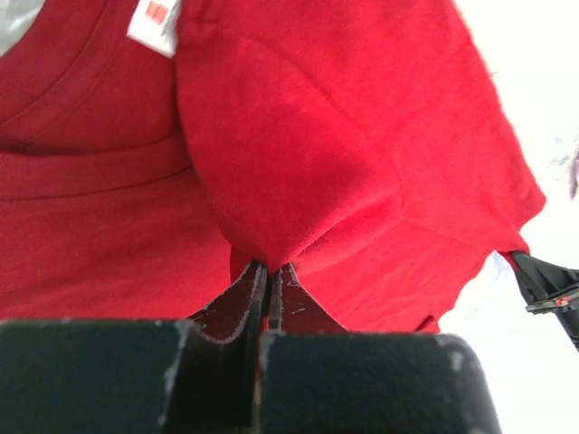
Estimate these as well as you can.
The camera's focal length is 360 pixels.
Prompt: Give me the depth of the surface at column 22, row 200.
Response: Roughly 14.4 centimetres from the viewpoint.

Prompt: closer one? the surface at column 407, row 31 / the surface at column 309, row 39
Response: The surface at column 309, row 39 is nearer the lens.

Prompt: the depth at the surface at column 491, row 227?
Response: 46.0 centimetres, roughly.

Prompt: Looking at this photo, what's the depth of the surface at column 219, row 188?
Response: 16.1 centimetres or so.

